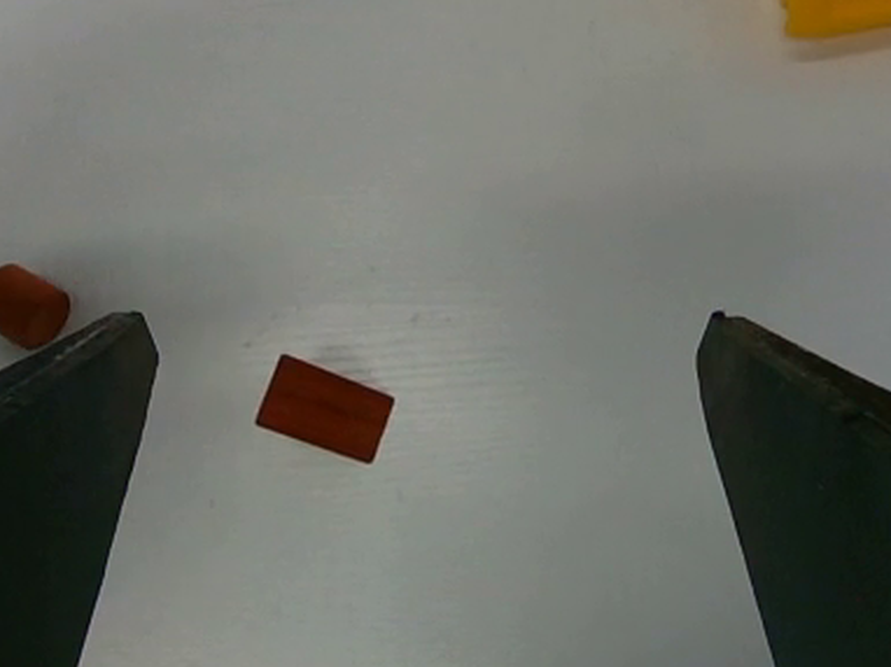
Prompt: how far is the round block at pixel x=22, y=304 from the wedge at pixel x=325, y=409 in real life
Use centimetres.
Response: approx 14.0cm

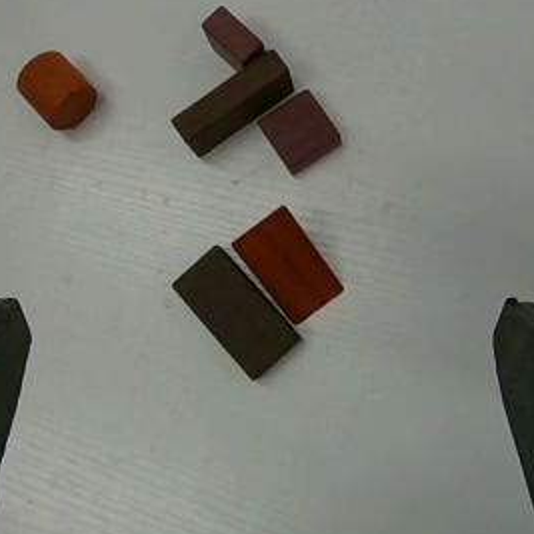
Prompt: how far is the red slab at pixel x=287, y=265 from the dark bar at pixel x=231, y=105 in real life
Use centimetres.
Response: approx 7.8cm

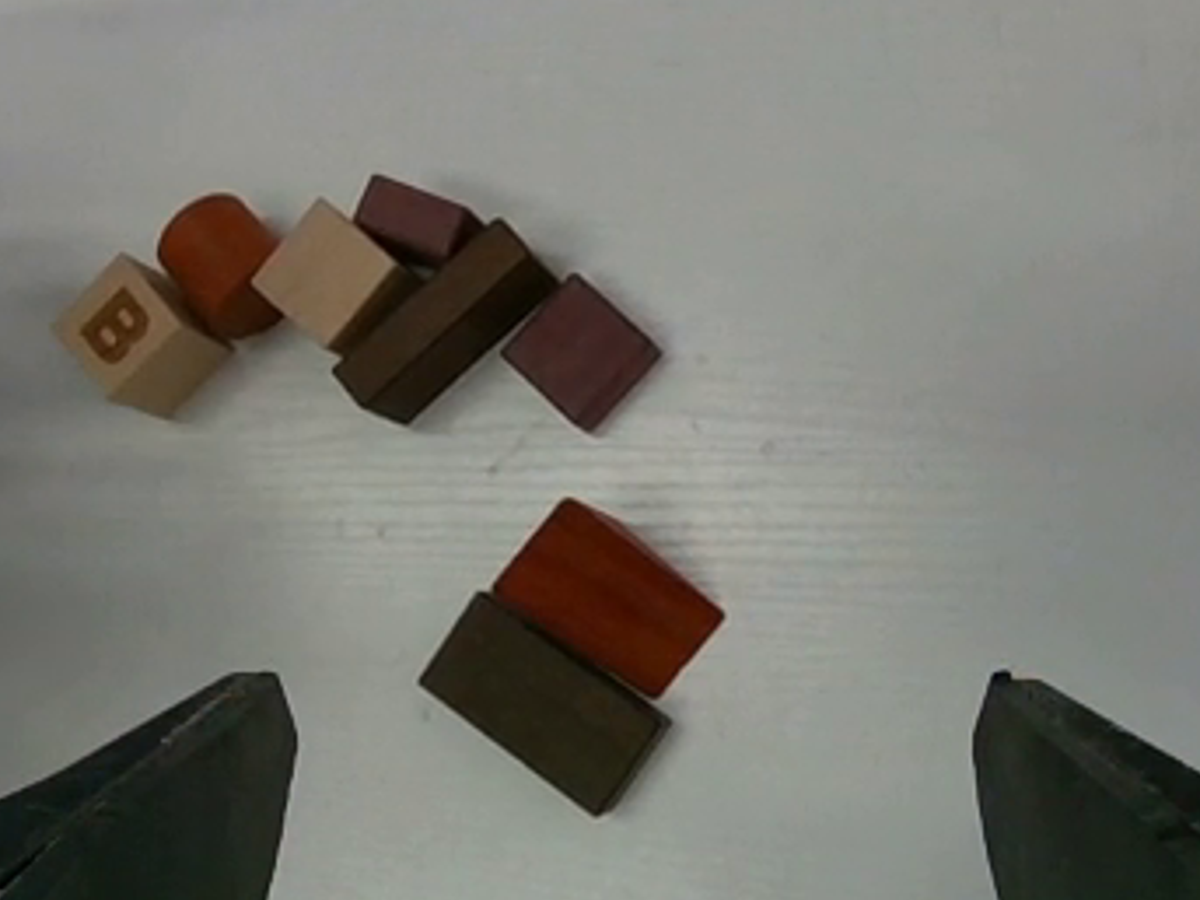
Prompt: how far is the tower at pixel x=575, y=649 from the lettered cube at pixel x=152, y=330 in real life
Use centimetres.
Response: approx 14.3cm

